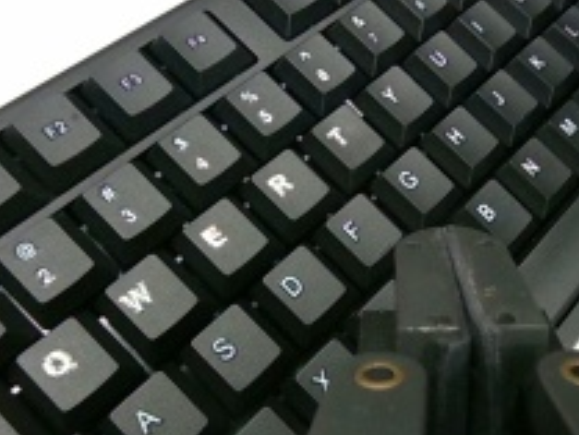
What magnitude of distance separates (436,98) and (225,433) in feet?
0.318

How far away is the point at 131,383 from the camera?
0.122 metres

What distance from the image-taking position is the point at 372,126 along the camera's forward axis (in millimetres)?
151

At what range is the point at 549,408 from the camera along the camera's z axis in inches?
2.33

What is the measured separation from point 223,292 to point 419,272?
5.7 centimetres

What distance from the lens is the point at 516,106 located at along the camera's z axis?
0.503 feet

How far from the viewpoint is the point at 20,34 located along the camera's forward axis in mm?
174

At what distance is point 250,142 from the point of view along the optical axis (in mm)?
144

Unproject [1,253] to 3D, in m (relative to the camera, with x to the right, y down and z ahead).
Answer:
(-0.054, 0.007, 0.126)

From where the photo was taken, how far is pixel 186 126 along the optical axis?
141mm

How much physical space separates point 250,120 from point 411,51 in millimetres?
51

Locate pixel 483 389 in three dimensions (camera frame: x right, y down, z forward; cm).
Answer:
(2.4, 2.1, 7.1)

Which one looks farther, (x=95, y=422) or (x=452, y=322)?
(x=95, y=422)

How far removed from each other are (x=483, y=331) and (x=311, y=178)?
7.5cm

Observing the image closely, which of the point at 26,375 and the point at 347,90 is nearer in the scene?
the point at 26,375

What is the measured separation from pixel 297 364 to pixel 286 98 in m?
0.062

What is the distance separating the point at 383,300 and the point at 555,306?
0.042m

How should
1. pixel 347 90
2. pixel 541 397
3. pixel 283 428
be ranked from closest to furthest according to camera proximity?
pixel 541 397 → pixel 283 428 → pixel 347 90

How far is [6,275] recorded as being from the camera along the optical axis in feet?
0.412

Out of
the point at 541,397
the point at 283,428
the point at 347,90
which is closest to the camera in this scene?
the point at 541,397

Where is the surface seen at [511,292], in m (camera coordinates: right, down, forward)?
(0.029, 0.010, 0.076)

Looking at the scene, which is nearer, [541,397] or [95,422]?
[541,397]

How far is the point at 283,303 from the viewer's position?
0.127 m
